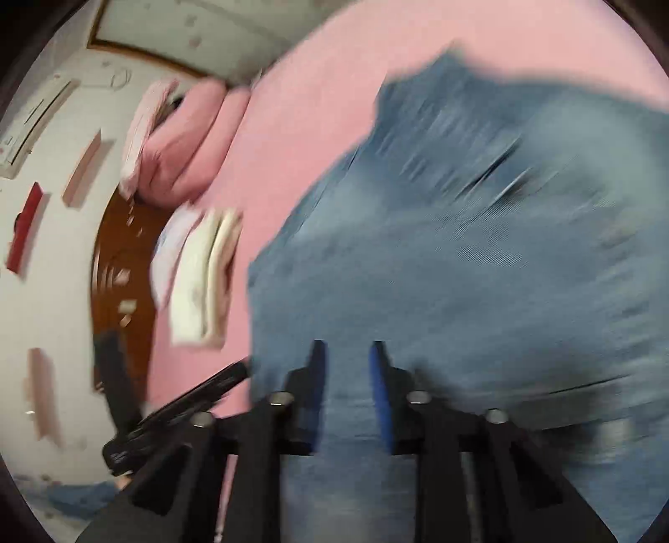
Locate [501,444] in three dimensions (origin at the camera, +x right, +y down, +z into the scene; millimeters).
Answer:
(50, 50, 54)

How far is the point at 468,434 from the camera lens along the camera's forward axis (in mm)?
65

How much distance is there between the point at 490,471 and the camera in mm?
48

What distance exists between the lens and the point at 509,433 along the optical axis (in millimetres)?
57

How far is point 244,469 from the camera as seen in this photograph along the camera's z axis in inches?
2.01

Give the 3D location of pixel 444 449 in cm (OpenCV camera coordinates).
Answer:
(3.1, 4.9, 5.7)

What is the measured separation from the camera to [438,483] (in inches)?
1.77

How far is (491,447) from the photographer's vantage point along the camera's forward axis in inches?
2.16

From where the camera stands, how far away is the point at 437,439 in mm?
61

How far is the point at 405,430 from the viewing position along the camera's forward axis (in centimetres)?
7.0
